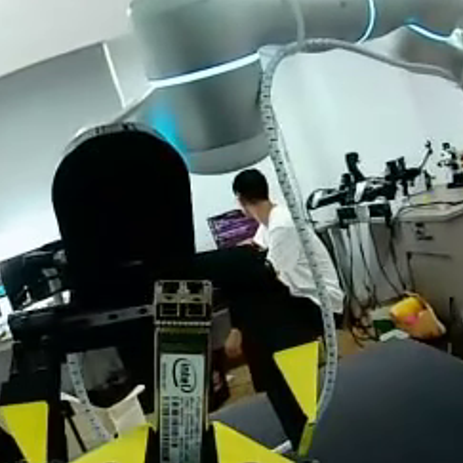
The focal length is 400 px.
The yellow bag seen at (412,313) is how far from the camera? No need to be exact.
147 cm, roughly.
